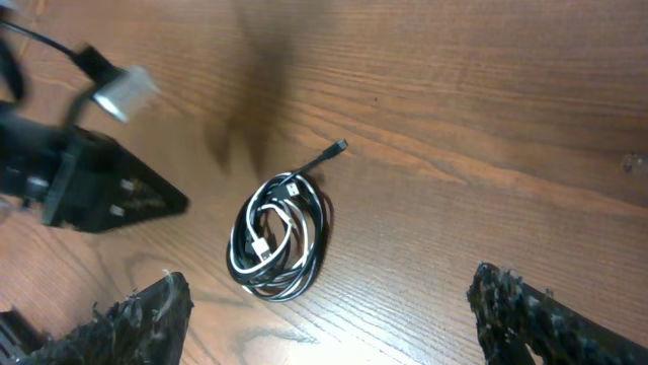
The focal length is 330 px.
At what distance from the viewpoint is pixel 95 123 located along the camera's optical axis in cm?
55.3

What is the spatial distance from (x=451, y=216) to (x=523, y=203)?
0.056 meters

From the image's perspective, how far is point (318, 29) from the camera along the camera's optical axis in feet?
1.267

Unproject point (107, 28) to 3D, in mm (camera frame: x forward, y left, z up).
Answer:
(601, 394, 280)

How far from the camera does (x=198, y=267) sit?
1.283 feet

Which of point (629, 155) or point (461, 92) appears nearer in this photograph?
point (629, 155)

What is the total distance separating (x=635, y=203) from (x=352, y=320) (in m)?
0.234

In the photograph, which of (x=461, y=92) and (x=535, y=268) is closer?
(x=535, y=268)

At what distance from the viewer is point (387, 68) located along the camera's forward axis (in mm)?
337

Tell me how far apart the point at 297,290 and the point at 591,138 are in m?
0.283

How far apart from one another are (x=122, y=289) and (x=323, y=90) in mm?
375

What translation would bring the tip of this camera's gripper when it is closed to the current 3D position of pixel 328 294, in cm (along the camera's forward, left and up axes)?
(22.0, -0.7, -7.4)

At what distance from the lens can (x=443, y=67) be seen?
31.1 cm

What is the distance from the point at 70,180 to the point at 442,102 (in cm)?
30.5

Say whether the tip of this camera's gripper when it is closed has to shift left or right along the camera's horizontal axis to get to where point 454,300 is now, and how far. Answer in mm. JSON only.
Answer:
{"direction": "right", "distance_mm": 109}

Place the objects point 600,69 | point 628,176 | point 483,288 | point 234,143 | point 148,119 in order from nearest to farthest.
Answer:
point 483,288 < point 628,176 < point 600,69 < point 234,143 < point 148,119

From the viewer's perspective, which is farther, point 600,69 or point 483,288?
point 600,69

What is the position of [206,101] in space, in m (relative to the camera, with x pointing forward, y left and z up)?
(0.445, 0.156, 0.107)

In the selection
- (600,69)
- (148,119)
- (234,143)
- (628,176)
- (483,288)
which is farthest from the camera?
(148,119)

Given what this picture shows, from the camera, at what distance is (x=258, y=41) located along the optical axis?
425 millimetres

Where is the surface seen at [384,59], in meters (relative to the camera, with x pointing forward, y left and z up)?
(0.341, -0.066, 0.126)

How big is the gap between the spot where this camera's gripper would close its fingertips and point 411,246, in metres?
0.213

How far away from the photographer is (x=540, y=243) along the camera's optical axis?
0.250 m

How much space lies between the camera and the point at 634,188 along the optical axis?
0.762 feet

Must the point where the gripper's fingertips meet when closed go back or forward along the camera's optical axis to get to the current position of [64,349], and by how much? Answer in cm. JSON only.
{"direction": "back", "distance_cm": 3.6}

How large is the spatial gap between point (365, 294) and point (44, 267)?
54.7 centimetres

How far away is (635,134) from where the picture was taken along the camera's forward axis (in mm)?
239
